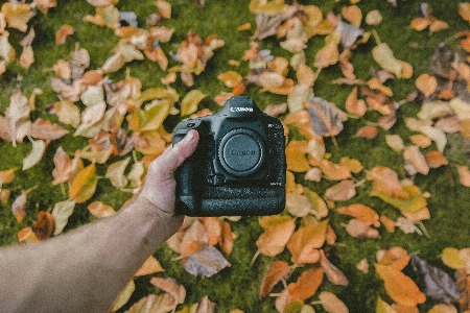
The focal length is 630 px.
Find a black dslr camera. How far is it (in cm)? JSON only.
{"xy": [233, 163], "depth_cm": 88.0}
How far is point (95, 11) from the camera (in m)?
1.265
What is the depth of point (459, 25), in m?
1.234
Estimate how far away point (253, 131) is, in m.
0.884
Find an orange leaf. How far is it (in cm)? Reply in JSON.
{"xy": [400, 286], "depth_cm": 101.8}
